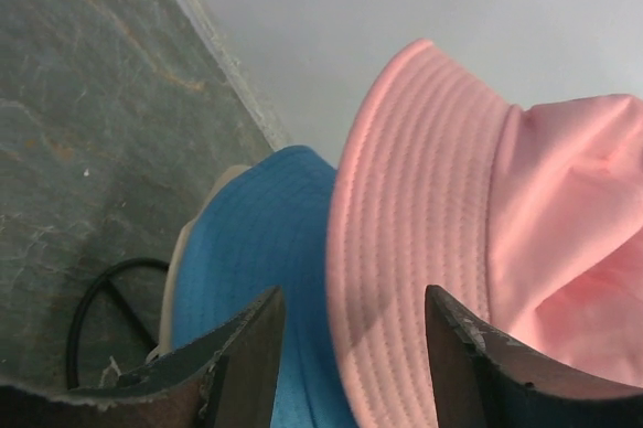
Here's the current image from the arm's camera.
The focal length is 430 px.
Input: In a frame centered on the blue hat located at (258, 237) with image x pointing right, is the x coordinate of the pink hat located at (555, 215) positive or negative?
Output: positive
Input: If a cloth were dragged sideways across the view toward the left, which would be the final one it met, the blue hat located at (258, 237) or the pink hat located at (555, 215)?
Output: the blue hat
